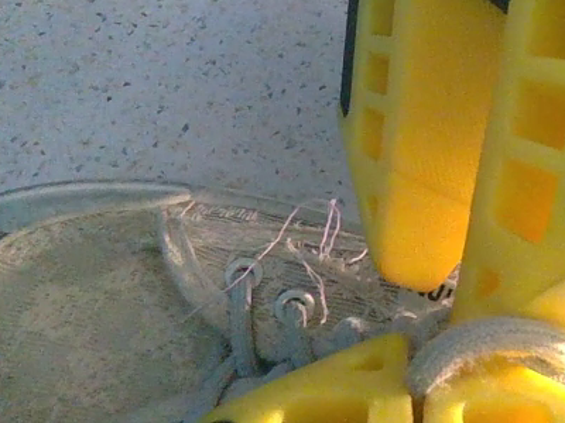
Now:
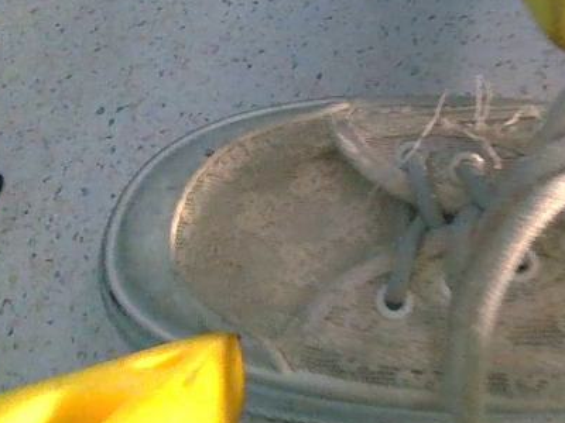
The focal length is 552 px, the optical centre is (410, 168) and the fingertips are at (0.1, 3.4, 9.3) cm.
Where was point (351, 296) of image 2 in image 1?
out of view
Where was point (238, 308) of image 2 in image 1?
out of view
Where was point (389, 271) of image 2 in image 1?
[182, 420]
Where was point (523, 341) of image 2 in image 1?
out of view
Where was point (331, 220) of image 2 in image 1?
[141, 327]
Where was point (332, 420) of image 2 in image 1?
out of view
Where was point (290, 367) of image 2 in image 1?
out of view
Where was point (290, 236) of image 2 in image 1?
[87, 340]
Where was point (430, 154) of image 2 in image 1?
[261, 280]
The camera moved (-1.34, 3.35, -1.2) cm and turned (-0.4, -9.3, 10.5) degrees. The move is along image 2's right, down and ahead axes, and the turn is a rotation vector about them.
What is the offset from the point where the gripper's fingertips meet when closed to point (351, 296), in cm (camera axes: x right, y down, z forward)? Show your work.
In image 1: out of view, so can't triangulate
Depth by eye ≈ 13.1 cm
Right of the camera = (x - centre x) * depth / focal length = (351 - 410) * 13.1 / 552 = -1.4 cm
Down from the camera = (y - centre y) * depth / focal length = (296 - 168) * 13.1 / 552 = 3.0 cm
From the fingertips = (right, down, depth) - fingertips = (-1.4, 3.0, 13.1) - (0.1, 3.4, 9.3) = (-1.5, -0.4, 3.8) cm
Would the fingertips close on that exact spot? no
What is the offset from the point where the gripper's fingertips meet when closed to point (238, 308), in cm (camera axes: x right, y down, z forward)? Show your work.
In image 1: out of view, so can't triangulate
Depth by eye ≈ 13.7 cm
Right of the camera = (x - centre x) * depth / focal length = (238 - 410) * 13.7 / 552 = -4.3 cm
Down from the camera = (y - centre y) * depth / focal length = (308 - 168) * 13.7 / 552 = 3.5 cm
From the fingertips = (right, down, depth) - fingertips = (-4.3, 3.5, 13.7) - (0.1, 3.4, 9.3) = (-4.4, 0.1, 4.4) cm
Would the fingertips close on that exact spot? no
